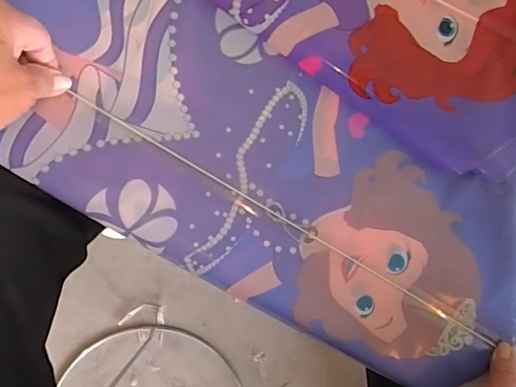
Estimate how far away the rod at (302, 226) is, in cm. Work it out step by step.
Edges: (66, 90), (495, 345)
Real span ≈ 40.4 cm
Apparent span = √((495 - 66)² + (345 - 90)²) = 499 px
Focal length ≈ 420 px
Distance from the camera = focal length · real span / apparent span = 420 · 40.4 / 499 = 34.0 cm
